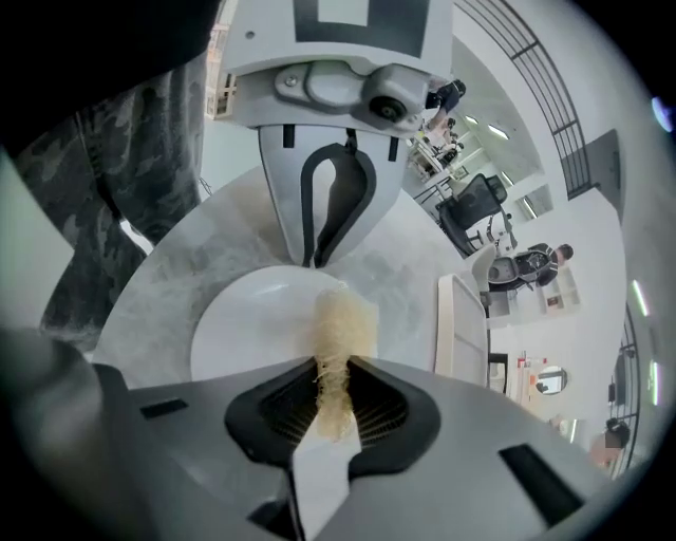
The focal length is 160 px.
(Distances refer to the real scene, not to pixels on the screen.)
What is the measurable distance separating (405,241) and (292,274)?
20.0 centimetres

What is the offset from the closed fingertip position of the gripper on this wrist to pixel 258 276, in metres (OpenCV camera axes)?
(-0.054, -0.049, 0.010)

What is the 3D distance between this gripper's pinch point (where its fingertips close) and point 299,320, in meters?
0.032

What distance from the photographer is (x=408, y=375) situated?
69 mm

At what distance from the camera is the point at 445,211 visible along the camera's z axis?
148.7cm

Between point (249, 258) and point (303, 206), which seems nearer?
point (303, 206)

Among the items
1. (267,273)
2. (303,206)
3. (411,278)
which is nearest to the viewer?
(303,206)

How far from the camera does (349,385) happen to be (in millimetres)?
91

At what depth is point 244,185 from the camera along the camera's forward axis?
0.139 meters

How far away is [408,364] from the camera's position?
17.5 centimetres

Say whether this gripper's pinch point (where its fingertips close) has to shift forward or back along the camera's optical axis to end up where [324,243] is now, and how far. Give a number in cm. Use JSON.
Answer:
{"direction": "forward", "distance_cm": 2.3}

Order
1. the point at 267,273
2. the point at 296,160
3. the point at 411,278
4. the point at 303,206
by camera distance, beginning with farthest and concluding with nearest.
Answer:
the point at 411,278 > the point at 267,273 > the point at 303,206 > the point at 296,160

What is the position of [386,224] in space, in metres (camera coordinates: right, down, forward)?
(0.076, -0.073, 0.238)

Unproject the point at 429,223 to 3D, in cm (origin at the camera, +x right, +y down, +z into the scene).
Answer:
(21.9, -11.4, 34.1)

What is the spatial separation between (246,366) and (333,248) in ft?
0.355

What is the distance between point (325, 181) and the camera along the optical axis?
8.10 inches

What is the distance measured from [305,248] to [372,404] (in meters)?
0.109

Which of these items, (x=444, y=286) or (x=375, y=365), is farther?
(x=444, y=286)

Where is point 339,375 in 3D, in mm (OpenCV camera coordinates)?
(2, 65, 89)

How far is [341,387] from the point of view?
0.288 feet

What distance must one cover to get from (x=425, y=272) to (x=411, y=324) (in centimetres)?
10.6

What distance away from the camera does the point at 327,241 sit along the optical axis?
0.418 feet

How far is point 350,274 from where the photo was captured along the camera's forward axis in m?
0.172

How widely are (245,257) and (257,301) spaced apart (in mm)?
39

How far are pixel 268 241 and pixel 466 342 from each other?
37.9 cm

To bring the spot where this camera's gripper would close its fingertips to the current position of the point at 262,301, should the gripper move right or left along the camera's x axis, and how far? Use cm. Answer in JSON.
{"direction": "left", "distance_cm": 5.0}

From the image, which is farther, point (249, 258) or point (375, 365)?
point (249, 258)
